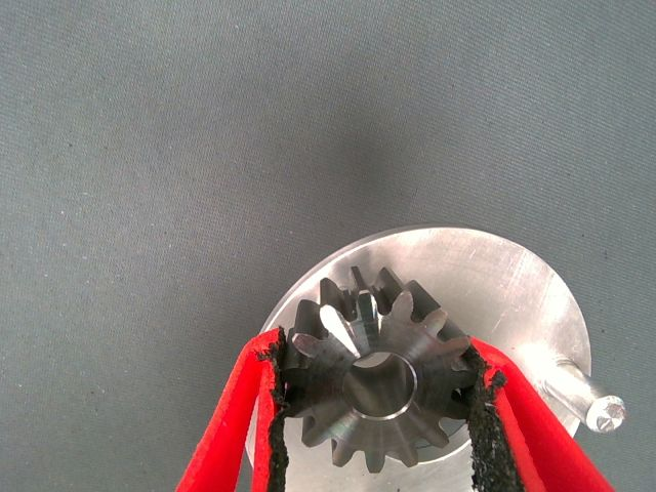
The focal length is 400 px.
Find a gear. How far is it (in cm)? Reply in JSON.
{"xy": [374, 369], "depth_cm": 9.1}
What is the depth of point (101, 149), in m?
0.118
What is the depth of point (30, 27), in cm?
10.9
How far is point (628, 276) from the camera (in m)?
0.154
